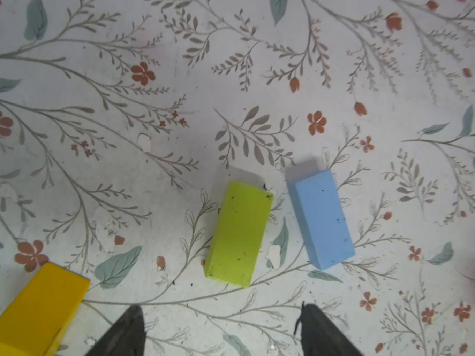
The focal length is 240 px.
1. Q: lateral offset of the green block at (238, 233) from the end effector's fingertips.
0.010 metres right
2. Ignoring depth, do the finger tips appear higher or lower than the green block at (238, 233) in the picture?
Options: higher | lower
lower
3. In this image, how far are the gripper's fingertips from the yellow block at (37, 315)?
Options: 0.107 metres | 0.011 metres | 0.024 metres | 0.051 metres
0.107 metres
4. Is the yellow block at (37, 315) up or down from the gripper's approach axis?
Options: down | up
down
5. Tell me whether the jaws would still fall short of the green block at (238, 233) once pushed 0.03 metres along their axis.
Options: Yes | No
Yes
